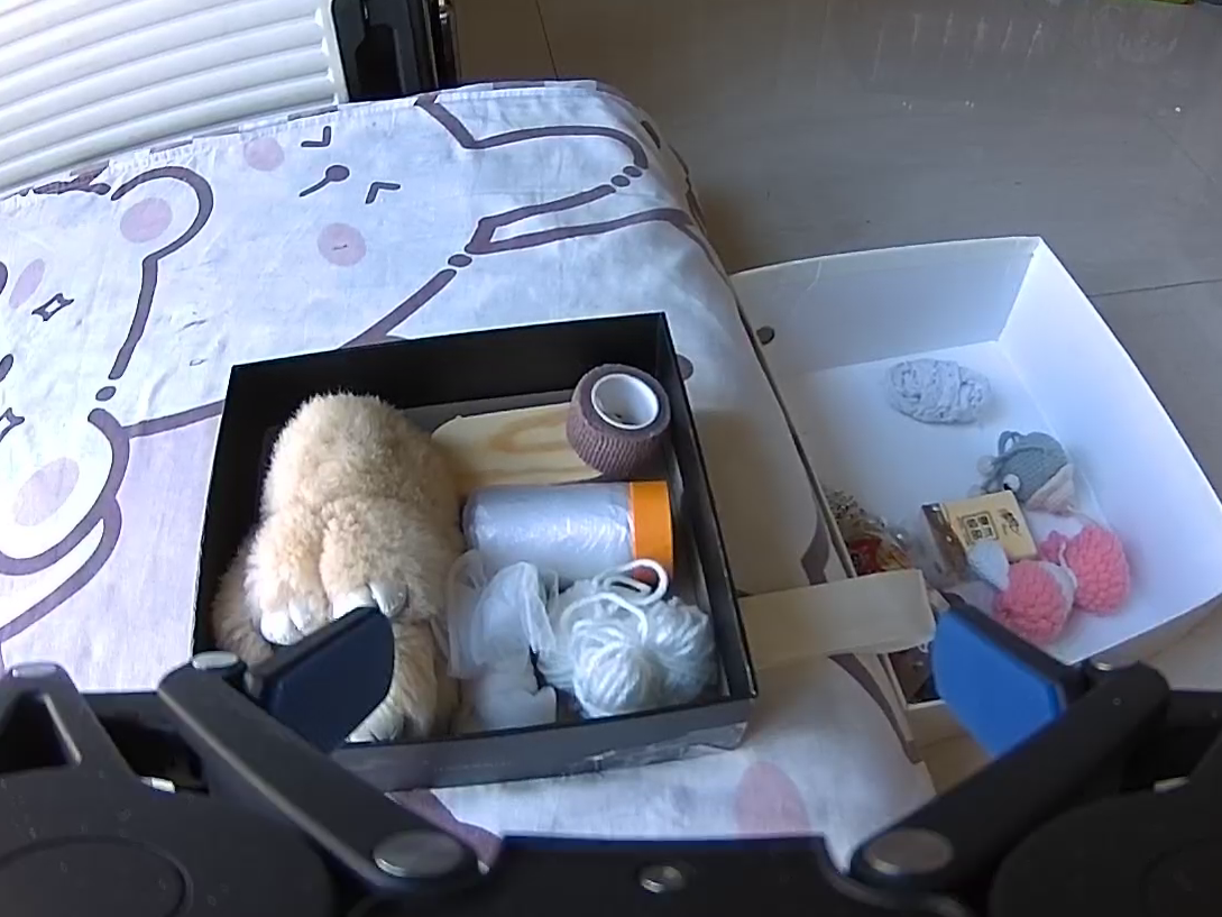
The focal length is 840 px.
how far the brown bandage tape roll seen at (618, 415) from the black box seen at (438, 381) Approximately 84 mm
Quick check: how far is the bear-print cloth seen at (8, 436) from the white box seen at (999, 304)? Approximately 730 mm
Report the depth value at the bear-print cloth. Approximately 390 mm
